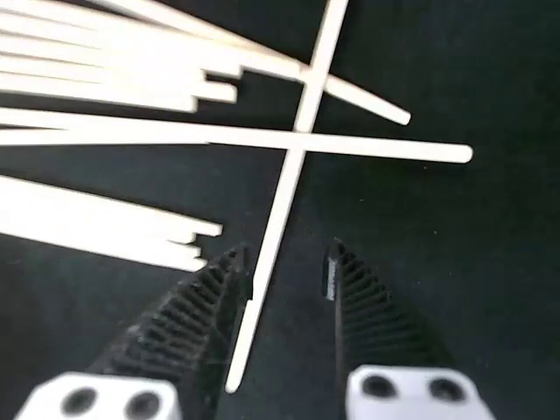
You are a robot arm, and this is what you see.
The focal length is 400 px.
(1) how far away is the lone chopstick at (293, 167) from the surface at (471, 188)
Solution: 0.071 meters
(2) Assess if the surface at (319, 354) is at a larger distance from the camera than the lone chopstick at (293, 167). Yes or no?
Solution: Yes
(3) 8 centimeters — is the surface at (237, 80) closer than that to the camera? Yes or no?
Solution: No
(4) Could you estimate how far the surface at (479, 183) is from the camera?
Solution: 0.157 meters
